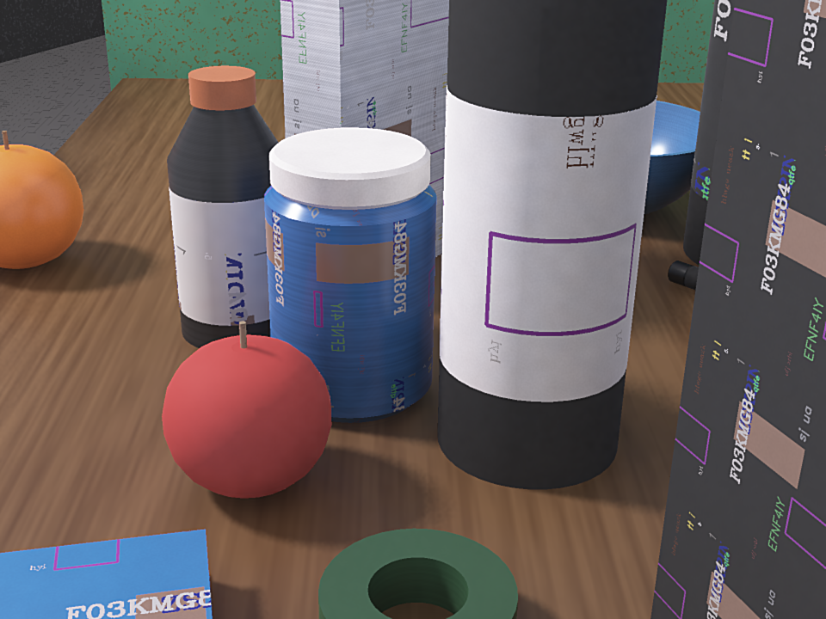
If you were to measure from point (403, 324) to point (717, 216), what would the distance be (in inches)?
7.23

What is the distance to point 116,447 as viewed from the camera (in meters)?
0.456

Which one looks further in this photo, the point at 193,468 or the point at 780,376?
the point at 193,468

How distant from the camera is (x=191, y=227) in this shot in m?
0.508

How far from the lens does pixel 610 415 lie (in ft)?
1.424

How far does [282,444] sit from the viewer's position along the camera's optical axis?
1.303ft

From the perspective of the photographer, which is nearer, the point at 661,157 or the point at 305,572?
the point at 305,572

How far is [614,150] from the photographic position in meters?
0.378

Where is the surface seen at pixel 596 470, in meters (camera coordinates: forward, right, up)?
(0.440, 0.073, -0.065)

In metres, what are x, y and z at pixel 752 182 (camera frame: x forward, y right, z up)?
(0.283, 0.087, 0.033)

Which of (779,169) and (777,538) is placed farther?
(777,538)

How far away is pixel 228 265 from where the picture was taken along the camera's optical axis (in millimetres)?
512

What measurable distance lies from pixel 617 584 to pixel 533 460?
0.206ft

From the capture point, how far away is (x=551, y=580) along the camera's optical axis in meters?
0.383

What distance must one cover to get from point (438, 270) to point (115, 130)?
1.201ft

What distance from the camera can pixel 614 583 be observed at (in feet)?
1.255

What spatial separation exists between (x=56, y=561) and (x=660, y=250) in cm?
41.6

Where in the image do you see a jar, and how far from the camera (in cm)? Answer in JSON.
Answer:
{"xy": [354, 264], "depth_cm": 43.7}
